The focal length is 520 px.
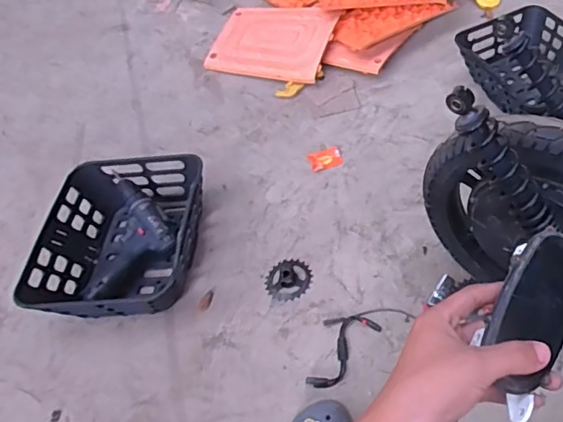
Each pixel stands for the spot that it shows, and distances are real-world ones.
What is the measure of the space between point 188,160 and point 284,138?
26.3 cm

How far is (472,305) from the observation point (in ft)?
1.212

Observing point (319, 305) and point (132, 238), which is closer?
point (319, 305)

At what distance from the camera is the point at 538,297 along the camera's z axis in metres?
0.353

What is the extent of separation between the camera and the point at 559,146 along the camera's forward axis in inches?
22.78

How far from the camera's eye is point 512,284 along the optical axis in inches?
14.20

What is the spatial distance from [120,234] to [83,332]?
203mm

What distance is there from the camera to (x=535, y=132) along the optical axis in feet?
1.957

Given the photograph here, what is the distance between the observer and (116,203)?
1180 millimetres

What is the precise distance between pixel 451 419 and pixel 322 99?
112.3 cm

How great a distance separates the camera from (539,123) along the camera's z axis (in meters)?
0.599

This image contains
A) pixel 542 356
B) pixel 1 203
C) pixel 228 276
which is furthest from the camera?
pixel 1 203

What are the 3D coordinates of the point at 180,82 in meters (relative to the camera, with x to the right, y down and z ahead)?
(-0.253, -0.350, 1.499)

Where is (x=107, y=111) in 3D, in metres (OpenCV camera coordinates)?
(-0.438, -0.270, 1.530)

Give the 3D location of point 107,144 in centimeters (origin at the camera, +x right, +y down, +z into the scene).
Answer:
(-39.5, -16.2, 138.5)

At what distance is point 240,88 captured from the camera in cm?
144.7

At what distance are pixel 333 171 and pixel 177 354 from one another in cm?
49.0

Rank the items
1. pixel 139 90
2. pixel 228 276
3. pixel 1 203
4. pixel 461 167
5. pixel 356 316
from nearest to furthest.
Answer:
pixel 461 167 → pixel 356 316 → pixel 228 276 → pixel 1 203 → pixel 139 90

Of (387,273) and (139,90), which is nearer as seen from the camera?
(387,273)

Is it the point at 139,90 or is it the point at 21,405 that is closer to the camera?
the point at 21,405

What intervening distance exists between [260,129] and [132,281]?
18.28 inches

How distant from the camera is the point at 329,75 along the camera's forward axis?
4.623 feet

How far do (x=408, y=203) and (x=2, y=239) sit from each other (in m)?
0.831
